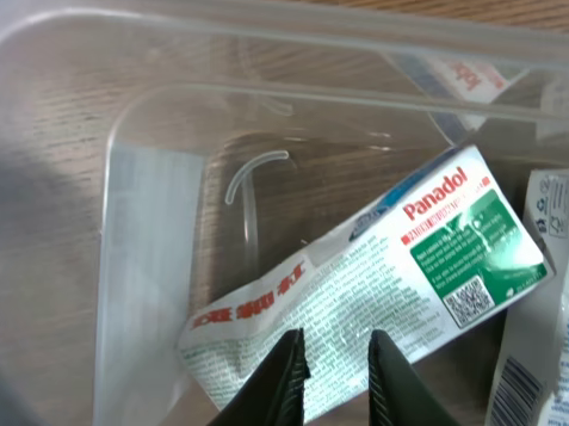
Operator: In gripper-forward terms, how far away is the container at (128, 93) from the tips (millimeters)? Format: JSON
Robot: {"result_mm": 87}
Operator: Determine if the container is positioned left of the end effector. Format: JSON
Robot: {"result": true}
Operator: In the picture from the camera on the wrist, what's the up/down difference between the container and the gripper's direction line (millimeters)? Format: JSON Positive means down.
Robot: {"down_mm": -47}
